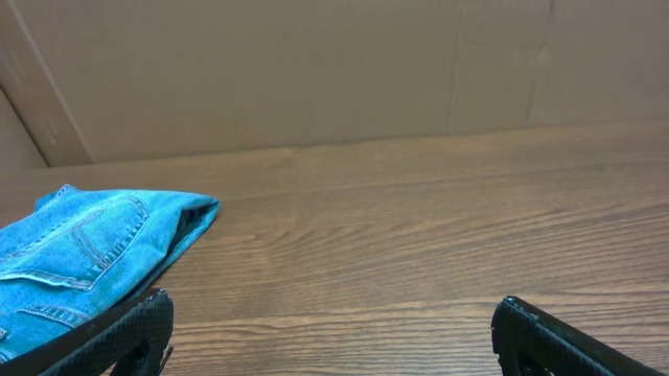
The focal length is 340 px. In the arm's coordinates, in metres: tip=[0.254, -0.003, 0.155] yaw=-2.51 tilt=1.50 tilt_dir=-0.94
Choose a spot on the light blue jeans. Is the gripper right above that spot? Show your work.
Light blue jeans: pixel (87, 251)
Going straight down, the gripper lands: below the picture
Gap right in the picture ≈ -0.245 m
Gap up in the picture ≈ 0.184 m
Picture right, in the arm's axes = (cos(yaw), sin(yaw)) = (cos(-2.51), sin(-2.51)) = (-0.807, -0.590)
Picture up, in the arm's axes = (-sin(yaw), cos(yaw)) = (0.590, -0.807)
Move = gap right × picture right + gap up × picture up = -0.245 × (-0.807, -0.590) + 0.184 × (0.590, -0.807) = (0.306, -0.004) m
Target = tip + move = (0.254, -0.003) + (0.306, -0.004) = (0.560, -0.007) m
Distance to move = √(0.306² + (-0.004)²) = 0.306 m
Lined up (within 0.02 m)? 0.306 ≥ 0.02, so no
